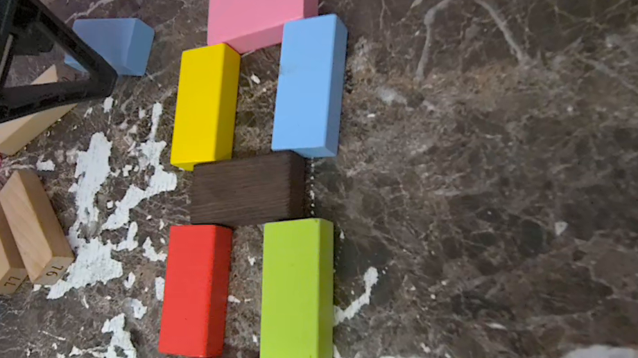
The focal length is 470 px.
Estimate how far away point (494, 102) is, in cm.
19.5
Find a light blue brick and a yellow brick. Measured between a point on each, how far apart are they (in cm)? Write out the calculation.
Light blue brick: at (309, 95), depth ≈ 21.7 cm
Yellow brick: at (207, 77), depth ≈ 24.8 cm
Gap across the image ≈ 5.8 cm
Depth gap = 24.8 − 21.7 = 3.1 cm
Straight-line distance = √(gap across the image² + depth gap²) = √(5.8² + 3.1²) = 6.6 cm
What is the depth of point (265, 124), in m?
0.24
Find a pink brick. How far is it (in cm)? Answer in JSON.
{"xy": [254, 8], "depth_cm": 24.1}
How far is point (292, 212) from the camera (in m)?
0.22
